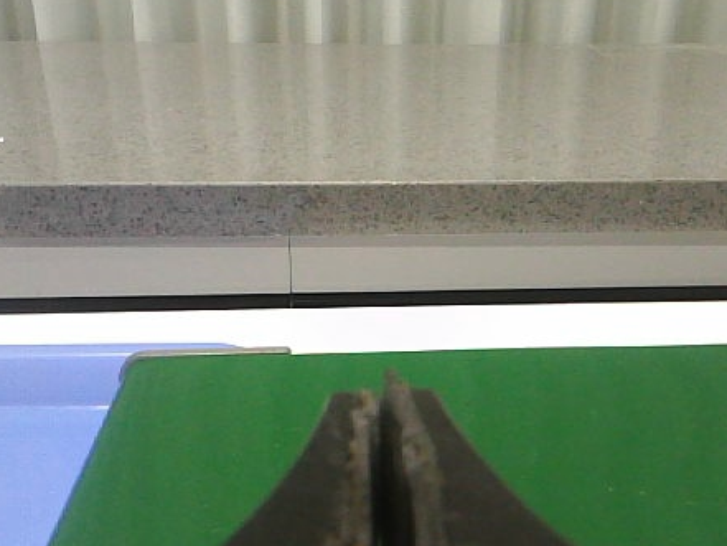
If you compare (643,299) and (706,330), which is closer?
(706,330)

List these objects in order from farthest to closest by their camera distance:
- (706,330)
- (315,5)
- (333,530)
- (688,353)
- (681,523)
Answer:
1. (315,5)
2. (706,330)
3. (688,353)
4. (681,523)
5. (333,530)

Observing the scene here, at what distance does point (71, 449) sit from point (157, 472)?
0.459ft

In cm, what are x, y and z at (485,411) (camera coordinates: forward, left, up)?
(34.7, -5.2, -5.9)

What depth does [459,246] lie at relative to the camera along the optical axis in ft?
1.880

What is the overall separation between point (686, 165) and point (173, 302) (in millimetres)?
382

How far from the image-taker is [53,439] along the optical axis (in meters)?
0.439

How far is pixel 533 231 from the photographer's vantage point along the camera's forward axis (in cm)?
56.4

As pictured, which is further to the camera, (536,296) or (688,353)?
(536,296)

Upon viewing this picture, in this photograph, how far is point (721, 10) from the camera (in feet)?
3.431

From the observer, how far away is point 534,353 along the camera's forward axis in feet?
1.278

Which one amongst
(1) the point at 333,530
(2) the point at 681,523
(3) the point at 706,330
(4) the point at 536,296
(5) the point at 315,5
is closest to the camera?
(1) the point at 333,530

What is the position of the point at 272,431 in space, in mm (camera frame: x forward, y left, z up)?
(336, 37, -65)

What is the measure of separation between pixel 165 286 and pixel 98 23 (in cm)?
65.0

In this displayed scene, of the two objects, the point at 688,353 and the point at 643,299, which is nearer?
the point at 688,353

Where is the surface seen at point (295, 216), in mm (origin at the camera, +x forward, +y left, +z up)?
(555, 46, 39)

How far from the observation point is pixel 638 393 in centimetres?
35.8

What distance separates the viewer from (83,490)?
304 millimetres

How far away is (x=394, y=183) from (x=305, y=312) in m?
0.114

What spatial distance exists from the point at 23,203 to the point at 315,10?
1.993 feet

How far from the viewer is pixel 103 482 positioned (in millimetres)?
308

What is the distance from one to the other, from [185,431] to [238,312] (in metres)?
0.247

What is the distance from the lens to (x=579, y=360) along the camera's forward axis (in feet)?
1.256
